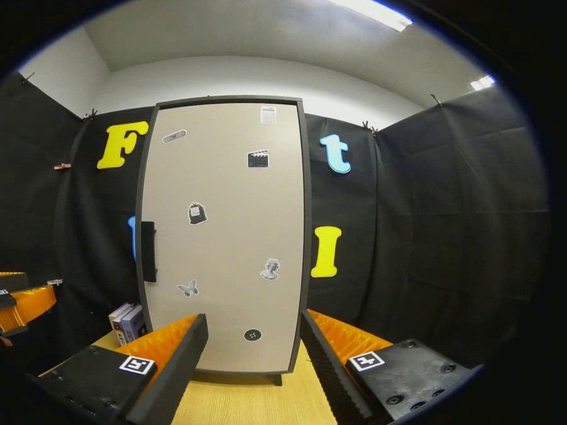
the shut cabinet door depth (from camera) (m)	0.378
